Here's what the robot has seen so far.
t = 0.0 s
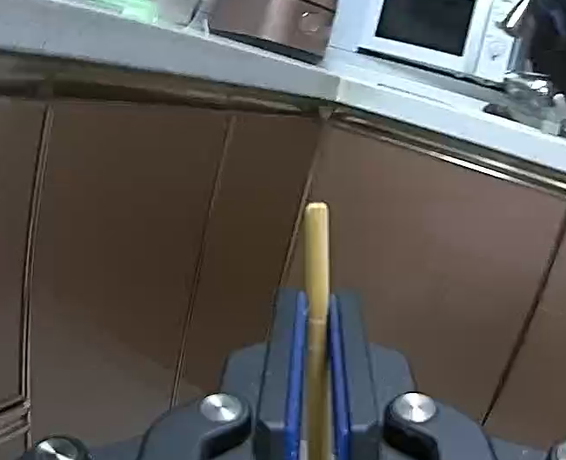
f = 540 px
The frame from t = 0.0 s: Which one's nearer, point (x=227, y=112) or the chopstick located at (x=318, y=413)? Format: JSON {"value": "chopstick located at (x=318, y=413)"}
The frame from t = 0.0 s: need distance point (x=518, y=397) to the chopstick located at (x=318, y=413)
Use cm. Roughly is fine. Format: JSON {"value_cm": 87}
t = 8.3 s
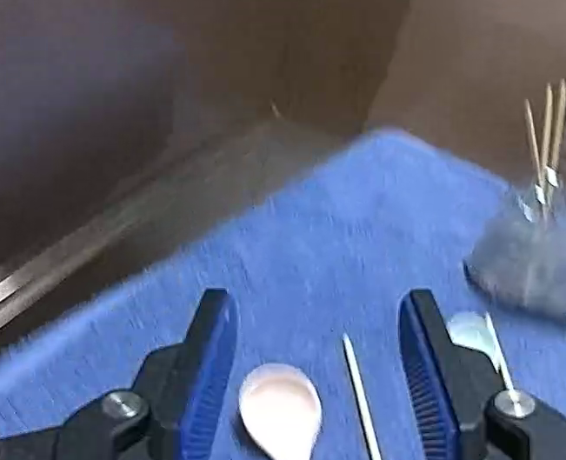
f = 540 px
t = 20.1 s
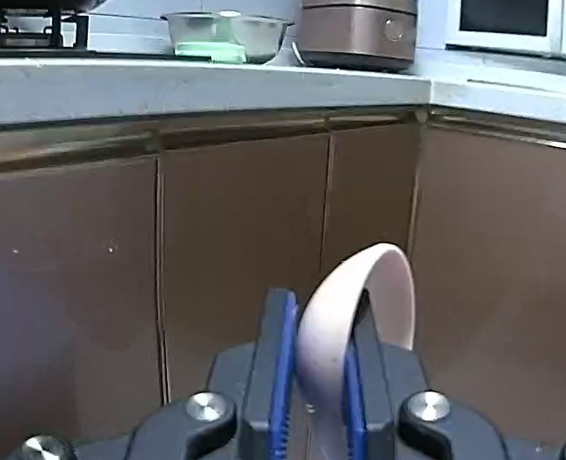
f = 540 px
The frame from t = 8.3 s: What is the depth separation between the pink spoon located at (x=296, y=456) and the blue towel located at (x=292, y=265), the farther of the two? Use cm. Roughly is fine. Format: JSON {"value_cm": 15}
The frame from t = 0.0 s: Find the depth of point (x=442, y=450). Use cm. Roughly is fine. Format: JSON {"value_cm": 7}
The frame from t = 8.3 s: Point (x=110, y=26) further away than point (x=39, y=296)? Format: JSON {"value": false}
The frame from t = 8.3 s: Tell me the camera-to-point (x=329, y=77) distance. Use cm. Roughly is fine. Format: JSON {"value_cm": 90}
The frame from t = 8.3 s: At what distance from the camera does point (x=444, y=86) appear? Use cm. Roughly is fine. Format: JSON {"value_cm": 120}
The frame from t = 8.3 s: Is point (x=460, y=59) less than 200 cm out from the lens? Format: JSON {"value": true}
